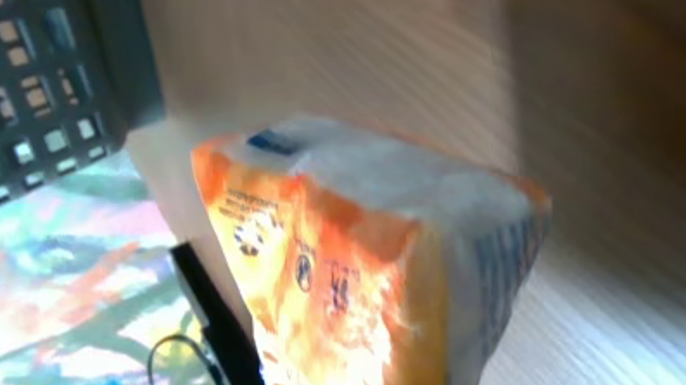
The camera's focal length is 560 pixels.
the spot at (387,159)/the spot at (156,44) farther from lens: the spot at (156,44)
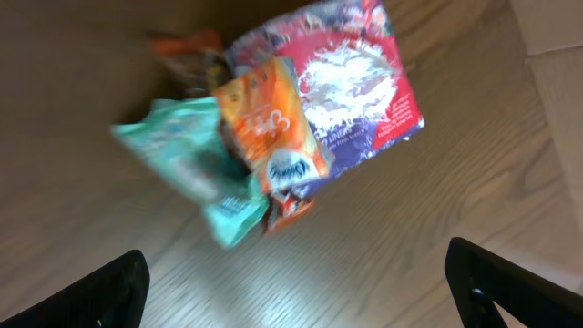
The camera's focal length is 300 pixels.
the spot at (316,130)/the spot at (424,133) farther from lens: the spot at (424,133)
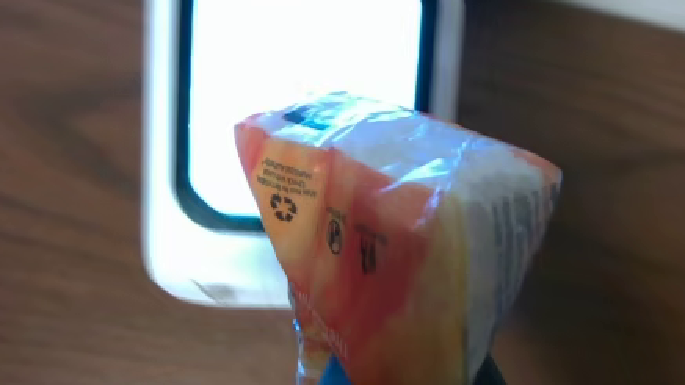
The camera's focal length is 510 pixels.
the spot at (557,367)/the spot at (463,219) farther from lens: the spot at (557,367)
